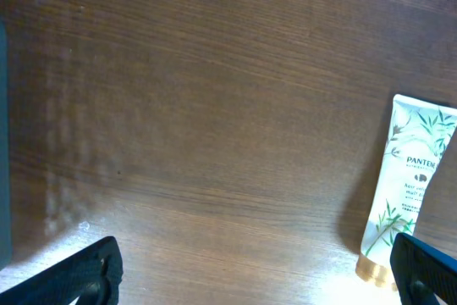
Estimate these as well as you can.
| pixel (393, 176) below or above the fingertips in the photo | Above. |
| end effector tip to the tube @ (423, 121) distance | 11.0 inches. |
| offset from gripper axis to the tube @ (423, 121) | 7.1 inches right; 1.1 inches down. |
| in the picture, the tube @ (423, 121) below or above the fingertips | Above. |
